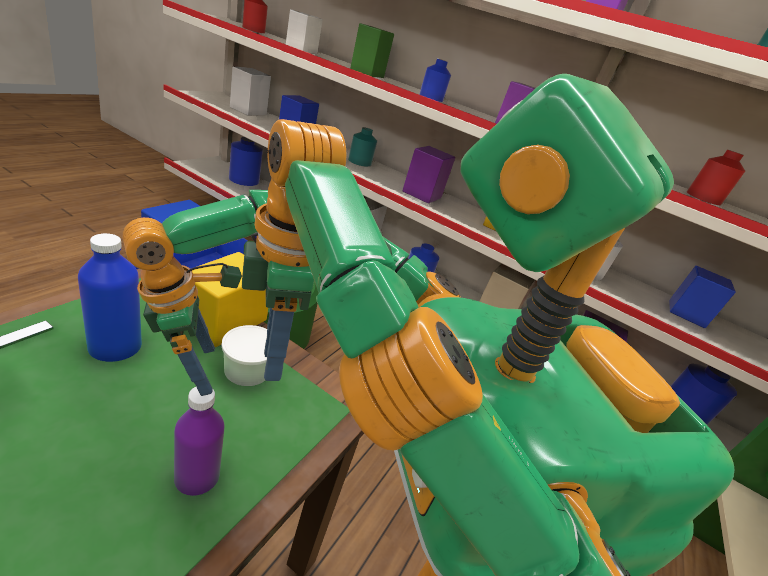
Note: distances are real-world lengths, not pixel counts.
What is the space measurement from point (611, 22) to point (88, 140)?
4.076 metres

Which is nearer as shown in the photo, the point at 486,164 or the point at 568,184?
the point at 568,184

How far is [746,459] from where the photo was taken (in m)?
1.709

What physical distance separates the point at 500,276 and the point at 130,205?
2.579 meters

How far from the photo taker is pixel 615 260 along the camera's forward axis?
2160 mm

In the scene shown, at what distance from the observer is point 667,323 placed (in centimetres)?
180.4

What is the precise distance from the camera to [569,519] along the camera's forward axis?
28.8cm

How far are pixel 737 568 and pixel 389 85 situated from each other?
2.247 m

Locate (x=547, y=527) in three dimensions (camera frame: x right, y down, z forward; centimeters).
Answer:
(10.2, 14.9, 26.6)

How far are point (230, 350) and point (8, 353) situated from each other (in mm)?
440

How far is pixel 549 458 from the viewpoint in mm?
347

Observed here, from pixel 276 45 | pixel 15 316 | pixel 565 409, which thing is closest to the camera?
pixel 565 409

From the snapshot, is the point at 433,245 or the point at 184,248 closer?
the point at 184,248

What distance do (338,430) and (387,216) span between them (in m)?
1.981

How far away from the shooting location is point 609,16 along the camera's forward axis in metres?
1.474

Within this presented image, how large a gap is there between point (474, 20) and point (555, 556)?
7.867ft

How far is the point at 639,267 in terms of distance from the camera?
2115mm

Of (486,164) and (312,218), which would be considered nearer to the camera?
(312,218)

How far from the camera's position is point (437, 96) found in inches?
82.16

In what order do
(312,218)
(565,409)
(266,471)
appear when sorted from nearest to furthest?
(312,218)
(565,409)
(266,471)

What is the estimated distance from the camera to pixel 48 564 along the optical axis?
61.2 cm

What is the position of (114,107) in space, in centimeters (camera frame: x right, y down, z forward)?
(-255.0, -170.8, 404.5)

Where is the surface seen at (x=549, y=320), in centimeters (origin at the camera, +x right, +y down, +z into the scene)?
(15.0, 2.9, 38.8)
